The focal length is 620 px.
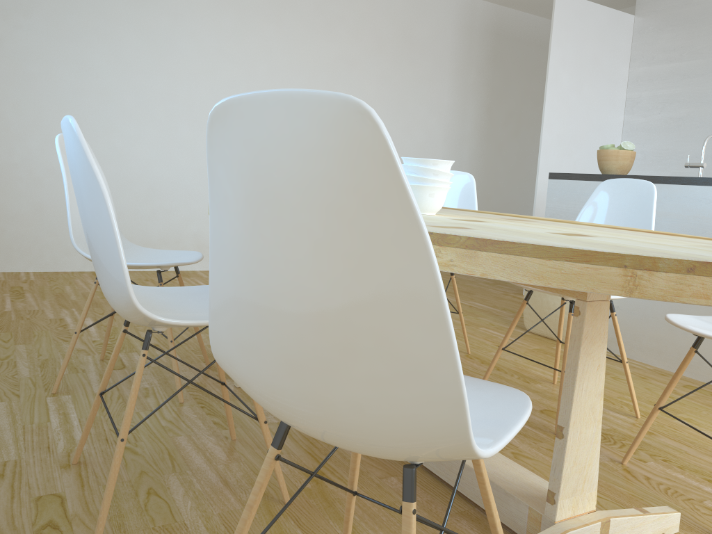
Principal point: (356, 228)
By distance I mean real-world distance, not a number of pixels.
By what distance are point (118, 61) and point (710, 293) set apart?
4442 mm

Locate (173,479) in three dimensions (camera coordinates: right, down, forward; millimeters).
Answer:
(-473, 651, 1595)

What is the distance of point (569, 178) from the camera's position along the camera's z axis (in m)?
3.57

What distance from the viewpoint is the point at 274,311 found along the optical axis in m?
0.78

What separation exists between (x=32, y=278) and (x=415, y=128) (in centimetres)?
350

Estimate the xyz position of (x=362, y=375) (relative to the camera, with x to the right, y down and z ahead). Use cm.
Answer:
(1, 18, 73)

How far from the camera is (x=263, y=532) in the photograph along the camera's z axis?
0.97 metres

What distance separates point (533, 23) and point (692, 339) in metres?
4.49

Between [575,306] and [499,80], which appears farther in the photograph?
[499,80]

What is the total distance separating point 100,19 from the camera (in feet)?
14.5

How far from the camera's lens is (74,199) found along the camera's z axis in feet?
7.14

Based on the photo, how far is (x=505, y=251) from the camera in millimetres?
1008

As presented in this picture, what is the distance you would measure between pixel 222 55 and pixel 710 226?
364 centimetres

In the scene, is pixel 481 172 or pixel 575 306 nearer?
pixel 575 306

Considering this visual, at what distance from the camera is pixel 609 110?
5.22 metres

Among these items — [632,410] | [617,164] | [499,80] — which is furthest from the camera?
[499,80]

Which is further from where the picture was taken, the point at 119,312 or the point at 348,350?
the point at 119,312

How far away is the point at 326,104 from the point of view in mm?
659

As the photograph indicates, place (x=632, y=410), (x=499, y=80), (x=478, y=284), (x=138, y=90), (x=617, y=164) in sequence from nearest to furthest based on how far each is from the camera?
(x=632, y=410) < (x=617, y=164) < (x=138, y=90) < (x=478, y=284) < (x=499, y=80)

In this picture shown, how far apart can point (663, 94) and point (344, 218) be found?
16.8ft

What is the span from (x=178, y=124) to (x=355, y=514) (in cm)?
385

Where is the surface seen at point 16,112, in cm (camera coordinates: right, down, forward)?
(-232, -79, 421)

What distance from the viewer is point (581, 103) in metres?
5.04
